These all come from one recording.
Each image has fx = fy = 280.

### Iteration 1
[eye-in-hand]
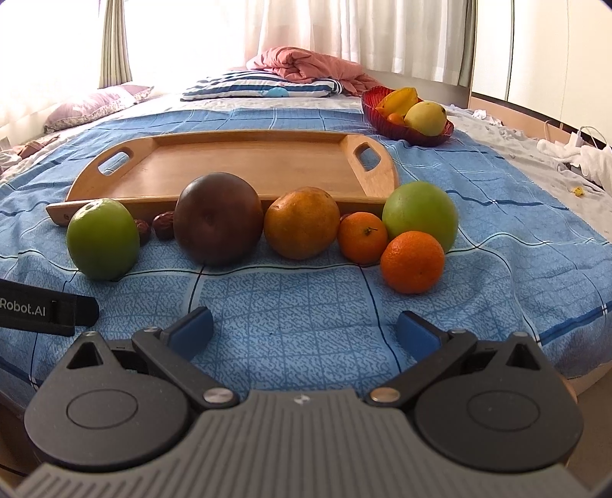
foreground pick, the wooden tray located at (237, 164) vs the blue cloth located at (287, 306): blue cloth

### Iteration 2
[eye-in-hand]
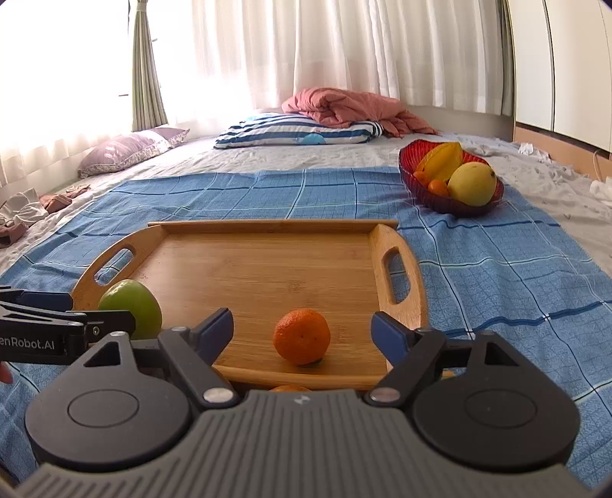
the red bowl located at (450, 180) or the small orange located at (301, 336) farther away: red bowl
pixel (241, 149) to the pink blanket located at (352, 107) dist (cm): 48.5
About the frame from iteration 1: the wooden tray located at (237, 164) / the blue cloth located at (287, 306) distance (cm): 23.7
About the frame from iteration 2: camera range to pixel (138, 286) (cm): 21.1
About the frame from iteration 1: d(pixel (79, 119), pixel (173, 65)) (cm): 77.1
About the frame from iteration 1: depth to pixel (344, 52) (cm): 142.8
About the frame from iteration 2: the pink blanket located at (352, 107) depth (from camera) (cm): 105.5
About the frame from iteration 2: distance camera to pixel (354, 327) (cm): 23.4
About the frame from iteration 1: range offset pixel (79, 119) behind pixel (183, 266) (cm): 72.0
